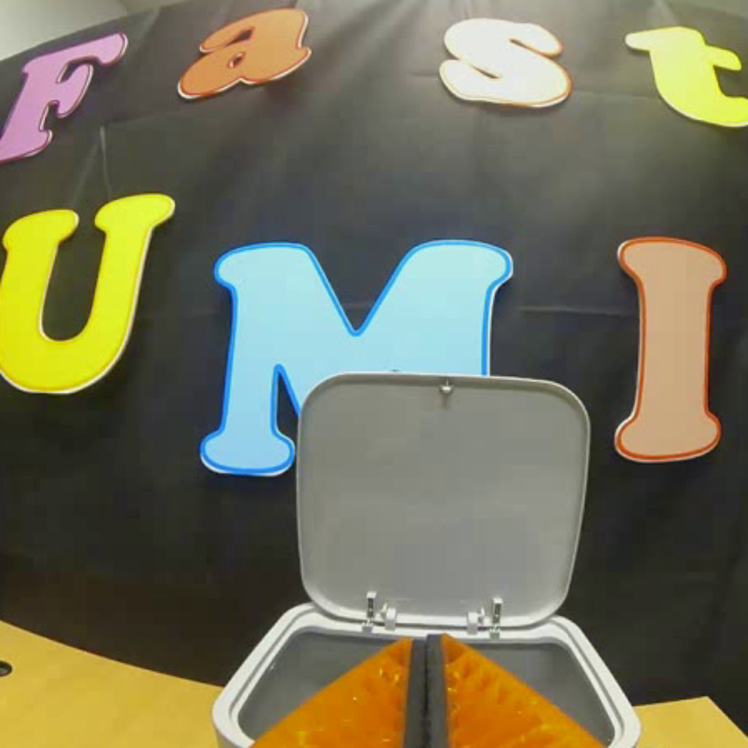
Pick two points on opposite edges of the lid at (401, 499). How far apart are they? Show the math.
True size: about 19.4 cm
Edges: (297, 495), (582, 506)
Size in pixels = sqrt((582 - 297)^2 + (506 - 495)^2) = 285 px
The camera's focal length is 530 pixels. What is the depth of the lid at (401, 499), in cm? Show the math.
Distance from the camera = focal length * true size / size in pixels = 530 * 19.4 / 285 = 36.1 cm
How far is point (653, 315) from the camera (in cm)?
58.0
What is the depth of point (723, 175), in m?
0.585
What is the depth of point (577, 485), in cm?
34.1
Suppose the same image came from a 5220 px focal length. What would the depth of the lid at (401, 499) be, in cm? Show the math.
Distance from the camera = focal length * true size / size in pixels = 5220 * 19.4 / 285 = 355.3 cm
